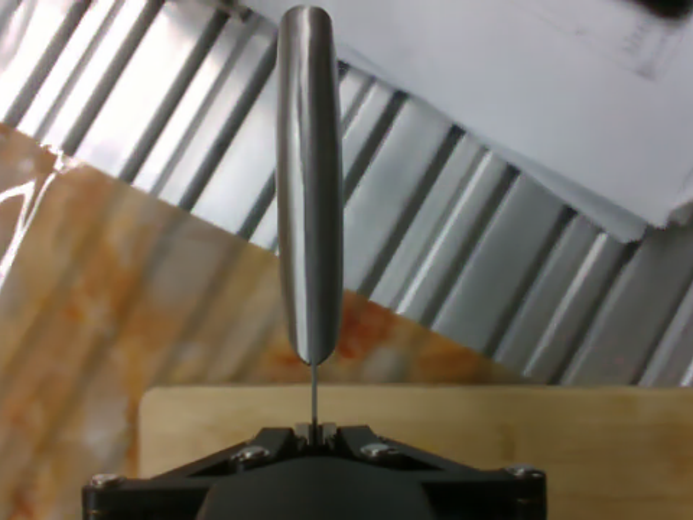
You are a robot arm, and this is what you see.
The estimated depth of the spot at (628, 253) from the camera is 15 inches.
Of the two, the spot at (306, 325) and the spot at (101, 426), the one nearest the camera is the spot at (306, 325).
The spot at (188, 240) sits 15 inches from the camera.
